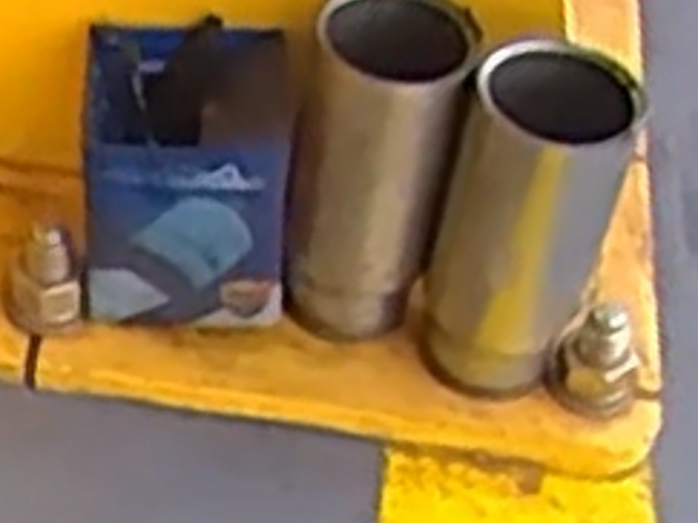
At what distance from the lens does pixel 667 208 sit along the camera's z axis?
2.737 feet

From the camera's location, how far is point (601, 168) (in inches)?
26.95

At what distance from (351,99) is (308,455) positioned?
13.4 cm

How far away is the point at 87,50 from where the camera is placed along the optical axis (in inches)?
28.08

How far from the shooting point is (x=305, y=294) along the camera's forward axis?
72.1cm

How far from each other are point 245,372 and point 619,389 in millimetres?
139

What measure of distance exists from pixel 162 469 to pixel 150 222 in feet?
0.295

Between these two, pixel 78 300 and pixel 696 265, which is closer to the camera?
pixel 78 300

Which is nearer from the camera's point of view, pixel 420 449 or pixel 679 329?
pixel 420 449

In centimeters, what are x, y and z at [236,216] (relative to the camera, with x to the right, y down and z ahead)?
(-4.0, -1.6, 68.5)

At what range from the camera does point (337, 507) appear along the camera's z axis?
27.24 inches

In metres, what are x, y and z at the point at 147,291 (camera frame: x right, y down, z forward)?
(-0.074, 0.011, 0.708)

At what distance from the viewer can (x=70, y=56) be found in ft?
2.442

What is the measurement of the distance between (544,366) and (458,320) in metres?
0.041

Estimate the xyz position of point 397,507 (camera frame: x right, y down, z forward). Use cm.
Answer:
(1.8, 8.9, 69.4)

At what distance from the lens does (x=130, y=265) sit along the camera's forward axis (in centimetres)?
69.4

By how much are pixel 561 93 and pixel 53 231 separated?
0.626ft

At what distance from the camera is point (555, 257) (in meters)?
0.705

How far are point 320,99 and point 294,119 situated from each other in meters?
0.022

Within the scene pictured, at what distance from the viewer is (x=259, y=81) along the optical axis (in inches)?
27.65
